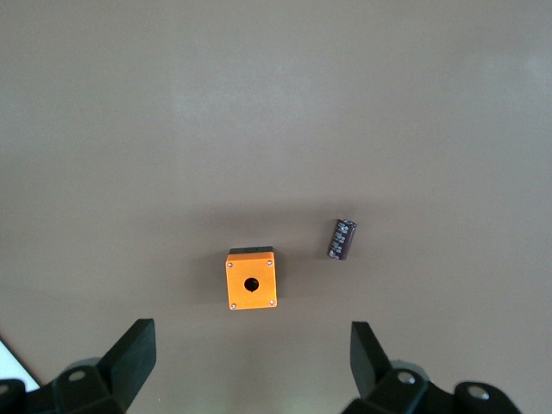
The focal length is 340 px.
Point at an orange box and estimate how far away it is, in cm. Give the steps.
Location: (250, 265)
Edges: (249, 247), (253, 308)
Size in pixels = √((253 − 249)² + (308 − 247)²) = 61 px
Actual size ≈ 9.3 cm
Depth = focal length × actual size / size in pixels = 340 × 9.3 / 61 = 51.8 cm
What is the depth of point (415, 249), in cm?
56.2
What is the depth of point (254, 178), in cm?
52.9
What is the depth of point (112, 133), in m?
0.507
